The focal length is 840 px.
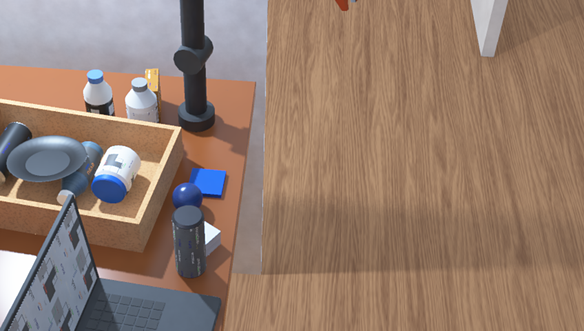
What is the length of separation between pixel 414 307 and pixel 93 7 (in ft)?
4.210

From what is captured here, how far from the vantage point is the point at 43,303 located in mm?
1215

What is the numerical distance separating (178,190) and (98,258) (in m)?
0.186

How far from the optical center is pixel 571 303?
8.400ft

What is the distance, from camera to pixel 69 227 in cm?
128.8

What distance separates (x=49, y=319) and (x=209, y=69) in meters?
0.952

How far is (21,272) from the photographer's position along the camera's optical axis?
1.442m

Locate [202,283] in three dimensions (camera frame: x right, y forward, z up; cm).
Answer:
(-15.5, 144.1, -20.2)

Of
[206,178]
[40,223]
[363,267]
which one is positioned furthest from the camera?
[363,267]

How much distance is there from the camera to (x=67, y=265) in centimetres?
128.9

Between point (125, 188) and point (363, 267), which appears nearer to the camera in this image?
point (125, 188)

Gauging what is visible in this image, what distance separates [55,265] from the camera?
49.10 inches

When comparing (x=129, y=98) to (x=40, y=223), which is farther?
(x=129, y=98)

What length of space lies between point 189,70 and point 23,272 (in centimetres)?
48.6

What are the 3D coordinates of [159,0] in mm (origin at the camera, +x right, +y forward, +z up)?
(-305, 1929, 380)

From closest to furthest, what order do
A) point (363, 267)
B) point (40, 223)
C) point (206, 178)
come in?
point (40, 223)
point (206, 178)
point (363, 267)

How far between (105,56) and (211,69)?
26.0cm

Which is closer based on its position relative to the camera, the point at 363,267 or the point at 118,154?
the point at 118,154

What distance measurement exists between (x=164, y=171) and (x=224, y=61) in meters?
0.560

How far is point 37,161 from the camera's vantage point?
157.0cm

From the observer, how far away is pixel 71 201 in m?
1.287

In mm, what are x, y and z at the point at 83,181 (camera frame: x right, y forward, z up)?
(-386, 1553, -30)

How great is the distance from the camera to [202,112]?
171.0 cm
